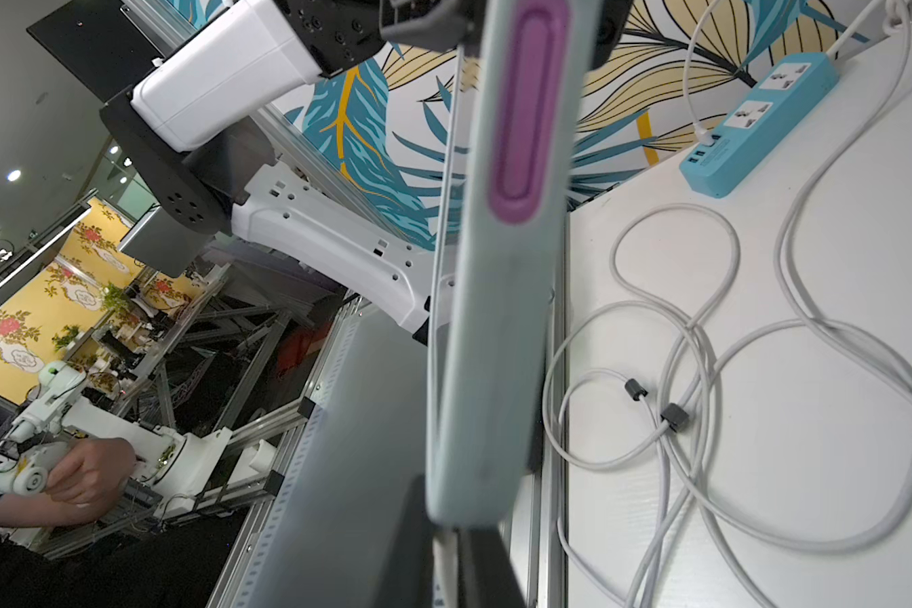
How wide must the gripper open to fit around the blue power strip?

51 millimeters.

